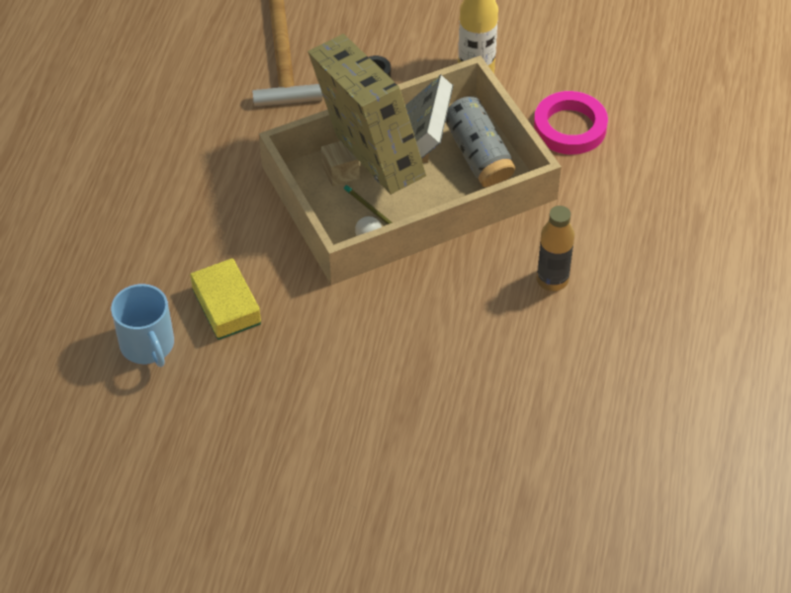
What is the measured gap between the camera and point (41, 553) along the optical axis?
221.5 centimetres

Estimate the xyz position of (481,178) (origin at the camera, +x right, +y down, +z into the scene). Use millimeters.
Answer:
(130, -179, 2560)

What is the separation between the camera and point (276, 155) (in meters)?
2.537

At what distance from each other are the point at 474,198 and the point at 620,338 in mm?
298

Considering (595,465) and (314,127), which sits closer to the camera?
(595,465)

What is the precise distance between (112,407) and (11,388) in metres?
0.149

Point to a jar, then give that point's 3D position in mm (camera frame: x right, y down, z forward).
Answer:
[479, 141], at (127, -234, 2558)

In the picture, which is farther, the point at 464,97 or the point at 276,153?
the point at 464,97

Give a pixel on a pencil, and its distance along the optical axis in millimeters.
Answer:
(367,205), 2561 millimeters

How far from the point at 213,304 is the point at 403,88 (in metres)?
0.480

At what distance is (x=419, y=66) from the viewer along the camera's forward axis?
275.5 cm

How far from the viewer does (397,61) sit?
2.762m

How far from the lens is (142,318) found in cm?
243.7

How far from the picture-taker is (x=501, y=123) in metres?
2.651

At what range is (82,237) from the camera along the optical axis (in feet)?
8.331

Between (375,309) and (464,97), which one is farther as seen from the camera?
(464,97)

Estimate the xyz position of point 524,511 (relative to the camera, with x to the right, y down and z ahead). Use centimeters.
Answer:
(17.2, 28.7, 225.1)

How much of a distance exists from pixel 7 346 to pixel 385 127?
0.624 metres

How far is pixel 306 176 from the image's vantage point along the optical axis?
8.556ft
